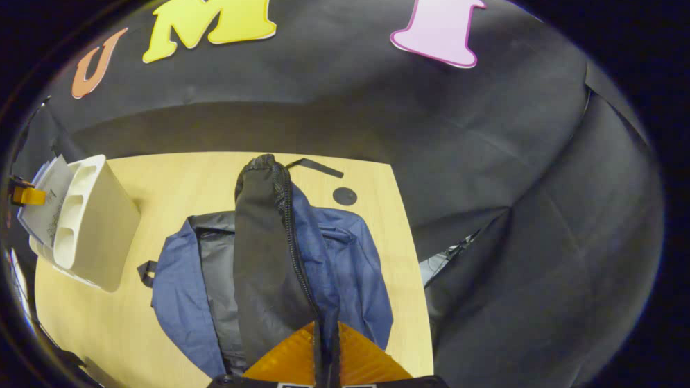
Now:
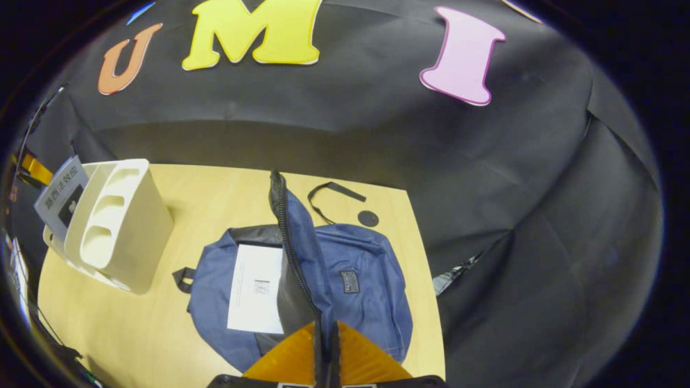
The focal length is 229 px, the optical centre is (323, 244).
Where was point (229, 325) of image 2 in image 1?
[191, 320]
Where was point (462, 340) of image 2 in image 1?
[458, 327]
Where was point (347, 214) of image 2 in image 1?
[321, 192]
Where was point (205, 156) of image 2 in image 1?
[173, 143]
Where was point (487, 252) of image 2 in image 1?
[484, 231]
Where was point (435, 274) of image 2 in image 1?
[427, 255]
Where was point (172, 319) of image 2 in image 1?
[138, 315]
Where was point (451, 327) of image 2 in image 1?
[448, 312]
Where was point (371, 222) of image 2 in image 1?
[348, 200]
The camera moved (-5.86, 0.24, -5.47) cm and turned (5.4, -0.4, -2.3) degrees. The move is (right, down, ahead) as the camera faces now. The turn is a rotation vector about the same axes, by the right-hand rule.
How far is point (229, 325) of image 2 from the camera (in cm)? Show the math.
In image 1: (191, 320)
Lens distortion: too large to triangulate
Depth ≈ 34.8 cm
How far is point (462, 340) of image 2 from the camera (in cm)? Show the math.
In image 1: (458, 327)
Lens distortion: too large to triangulate
Depth ≈ 74.9 cm
